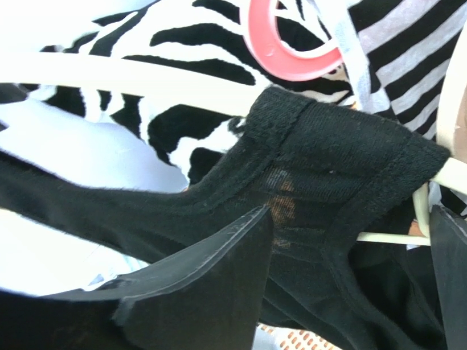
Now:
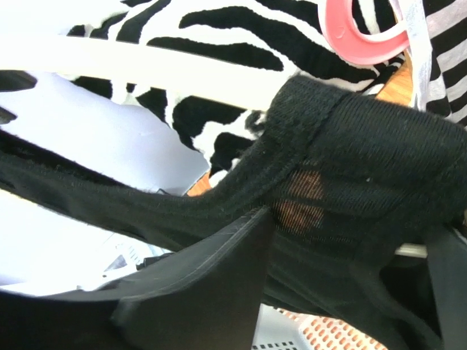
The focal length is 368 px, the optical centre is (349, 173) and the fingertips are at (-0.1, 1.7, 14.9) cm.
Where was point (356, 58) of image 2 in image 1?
[290, 74]
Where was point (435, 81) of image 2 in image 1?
[376, 93]
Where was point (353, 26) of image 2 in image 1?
[283, 44]
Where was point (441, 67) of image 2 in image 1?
[382, 79]
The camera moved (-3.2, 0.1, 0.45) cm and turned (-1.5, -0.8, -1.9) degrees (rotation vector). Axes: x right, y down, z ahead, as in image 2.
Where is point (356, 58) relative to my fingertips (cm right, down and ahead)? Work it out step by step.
In image 1: (290, 74)
Lens distortion: small
Corrected for the turn = (290, 74) rotated by (1.5, 0.8, 1.9) degrees = (298, 62)
Shift in x = 298 - 356 = -58 px
Pixels from centre = 298 - 349 = -51 px
Depth = (focal length × move right - pixels from centre × move ahead) / shift = (368 × (-3.2) - (-51) × 0.45) / (-58) = (-1177.6 - (-22.95)) / (-58) = -1154.65 / (-58) = 19.9 cm
Right of the camera = (x - centre x) × depth / focal length = (356 - 349) × 19.9 / 368 = 0.4 cm
Down from the camera = (y - centre y) × depth / focal length = (58 - 173) × 19.9 / 368 = -6.2 cm
Offset = (right, down, depth) - fingertips = (0.4, -6.2, 19.9) - (-0.1, 1.7, 14.9) = (0.5, -7.9, 5.0) cm
If I closed now, would that point be between the fingertips? no
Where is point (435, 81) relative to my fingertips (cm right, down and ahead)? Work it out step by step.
In image 1: (376, 93)
Lens distortion: small
Corrected for the turn = (376, 93) rotated by (1.5, 0.8, 1.9) degrees = (384, 84)
Shift in x = 384 - 435 = -51 px
Pixels from centre = 384 - 349 = 35 px
Depth = (focal length × move right - pixels from centre × move ahead) / shift = (368 × (-3.2) - 35 × 0.45) / (-51) = (-1177.6 - 15.75) / (-51) = -1193.35 / (-51) = 23.4 cm
Right of the camera = (x - centre x) × depth / focal length = (435 - 349) × 23.4 / 368 = 5.5 cm
Down from the camera = (y - centre y) × depth / focal length = (81 - 173) × 23.4 / 368 = -5.8 cm
Offset = (right, down, depth) - fingertips = (5.5, -5.8, 23.4) - (-0.1, 1.7, 14.9) = (5.6, -7.5, 8.5) cm
If I closed now, would that point be between the fingertips? no
